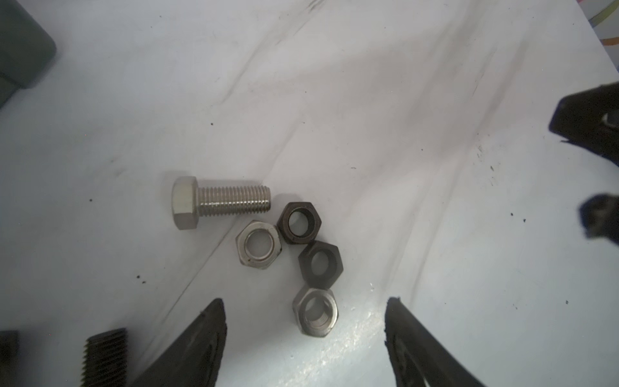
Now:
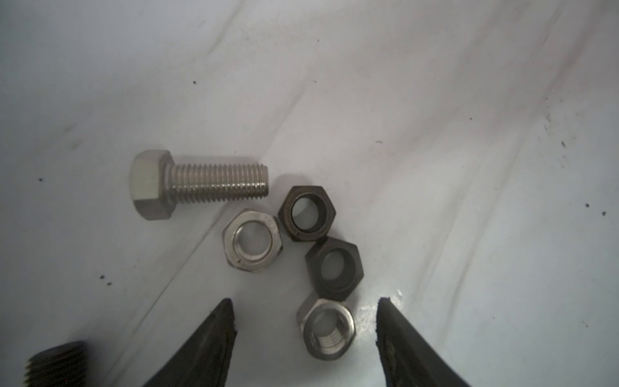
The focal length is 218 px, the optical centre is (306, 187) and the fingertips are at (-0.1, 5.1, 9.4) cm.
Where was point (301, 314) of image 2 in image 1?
[296, 301]
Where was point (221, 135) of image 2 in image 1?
[232, 164]
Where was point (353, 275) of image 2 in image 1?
[335, 269]
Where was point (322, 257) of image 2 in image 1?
[311, 255]
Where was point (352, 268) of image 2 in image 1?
[334, 264]
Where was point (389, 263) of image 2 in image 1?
[363, 261]
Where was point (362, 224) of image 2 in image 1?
[341, 231]
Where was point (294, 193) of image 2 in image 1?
[290, 207]
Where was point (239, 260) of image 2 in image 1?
[249, 259]
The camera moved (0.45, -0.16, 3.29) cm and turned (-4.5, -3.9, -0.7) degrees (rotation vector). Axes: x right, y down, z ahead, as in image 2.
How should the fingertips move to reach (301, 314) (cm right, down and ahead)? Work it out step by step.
In image 1: (296, 301)
Lens distortion: small
Corrected for the turn = (296, 301) rotated by (4.5, 3.9, 0.7) degrees = (310, 280)
Shift in y = 280 - 314 = -34 px
Pixels from centre = 280 - 187 = 93 px
Depth = (focal length * move down - pixels from centre * move ahead) / shift = (218 * (-0.16) - 93 * 3.29) / (-34) = (-34.88 - 305.97) / (-34) = -340.85 / (-34) = 10.0 cm
Right of the camera: about -0.2 cm
Down from the camera: about 5.4 cm
From the fingertips = (right, down, depth) - fingertips = (-0.2, 5.4, 10.0) - (-0.1, 5.1, 9.4) = (-0.1, 0.3, 0.6) cm
Is that point where the fingertips would close? yes
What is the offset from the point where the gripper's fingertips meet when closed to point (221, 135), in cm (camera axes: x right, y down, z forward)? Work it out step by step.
In image 1: (232, 164)
Lens distortion: small
Corrected for the turn = (232, 164) rotated by (4.5, 3.9, 0.7) degrees = (248, 146)
Shift in x = 248 - 221 = 27 px
Pixels from centre = 248 - 306 = -58 px
Depth = (focal length * move right - pixels from centre * move ahead) / shift = (218 * 0.45 - (-58) * 3.29) / 27 = (98.1 - (-190.82)) / 27 = 288.92 / 27 = 10.7 cm
Right of the camera: about -4.2 cm
Down from the camera: about -2.4 cm
From the fingertips = (right, down, depth) - fingertips = (-4.2, -2.4, 10.7) - (-0.1, 5.1, 9.4) = (-4.1, -7.5, 1.3) cm
Is that point where the fingertips would close? no
